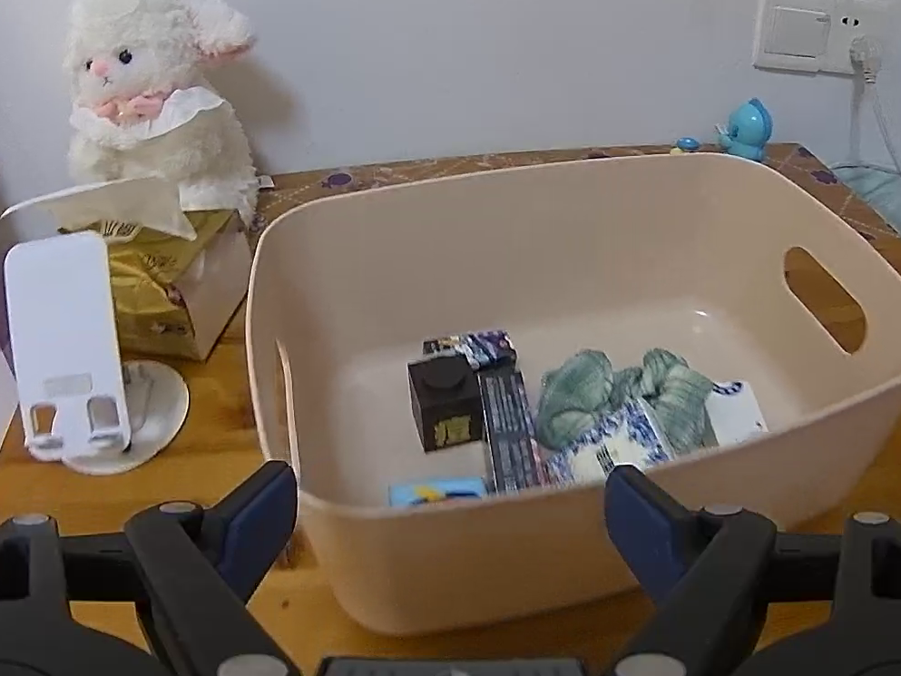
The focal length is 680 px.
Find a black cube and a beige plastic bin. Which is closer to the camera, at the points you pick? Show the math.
Black cube: at (445, 404), depth ≈ 33.7 cm
Beige plastic bin: at (897, 357), depth ≈ 27.8 cm
Compare the depths: 27.8 < 33.7
Closer: beige plastic bin
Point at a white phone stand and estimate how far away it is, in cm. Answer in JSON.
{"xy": [67, 347], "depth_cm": 31.5}
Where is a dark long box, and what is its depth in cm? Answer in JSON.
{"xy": [507, 420], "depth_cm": 35.1}
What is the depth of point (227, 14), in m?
0.455
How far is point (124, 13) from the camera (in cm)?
41.7
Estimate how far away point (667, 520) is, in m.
0.109
